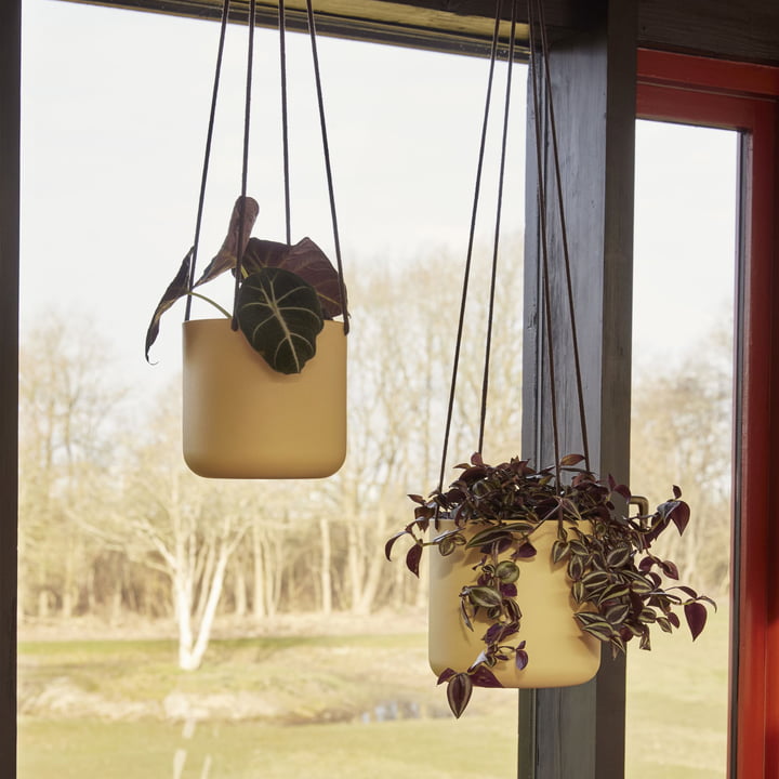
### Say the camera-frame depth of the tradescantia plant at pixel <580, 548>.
Its depth is about 168.0 centimeters.

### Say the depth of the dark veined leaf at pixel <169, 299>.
Its depth is about 163.5 centimeters.

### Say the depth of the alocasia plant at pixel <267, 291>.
Its depth is about 158.0 centimeters.

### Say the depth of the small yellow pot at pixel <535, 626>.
Its depth is about 167.8 centimeters.

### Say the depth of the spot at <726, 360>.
Its depth is about 248.6 centimeters.

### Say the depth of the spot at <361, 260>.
Its depth is about 223.7 centimeters.

